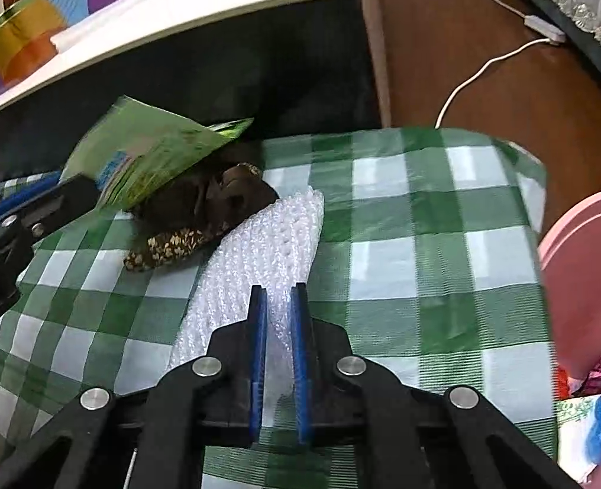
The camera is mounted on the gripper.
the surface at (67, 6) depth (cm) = 26
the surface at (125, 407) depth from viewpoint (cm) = 7
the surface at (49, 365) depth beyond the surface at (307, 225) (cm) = 3
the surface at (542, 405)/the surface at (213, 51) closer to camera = surface at (542, 405)
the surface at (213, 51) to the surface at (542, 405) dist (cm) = 24
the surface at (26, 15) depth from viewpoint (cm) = 22
